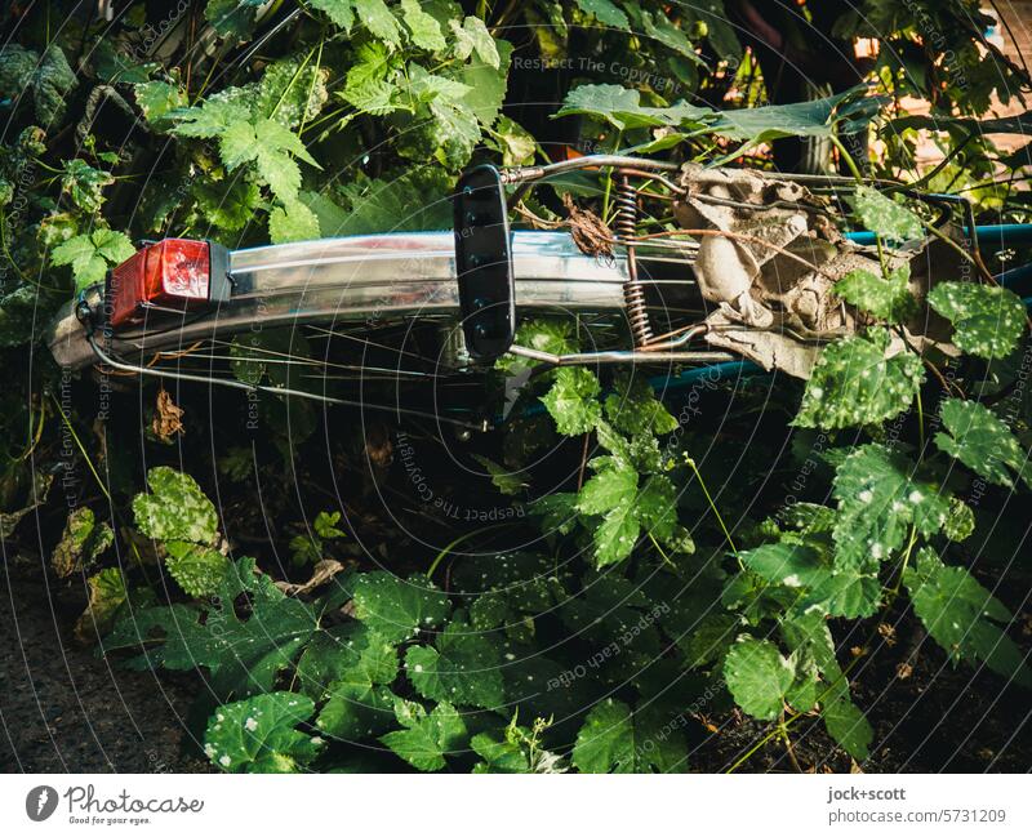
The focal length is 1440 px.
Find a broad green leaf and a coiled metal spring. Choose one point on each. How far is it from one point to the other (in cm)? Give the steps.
Broad green leaf: at (222, 633), depth: about 106.2 cm
Coiled metal spring: at (632, 283), depth: about 96.9 cm
Gap across the image: about 38.7 cm
Depth gap = 106.2 - 96.9 = 9.3 cm
Total distance = sqrt(gap across the image^2 + depth gap^2) = sqrt(38.7^2 + 9.3^2) = 39.8 cm
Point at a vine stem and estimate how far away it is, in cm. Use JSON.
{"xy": [714, 507], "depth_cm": 104.4}
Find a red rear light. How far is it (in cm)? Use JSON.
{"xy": [161, 280], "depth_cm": 93.2}
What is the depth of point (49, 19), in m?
1.31
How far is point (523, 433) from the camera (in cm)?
120.1
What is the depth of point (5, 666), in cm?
115.7
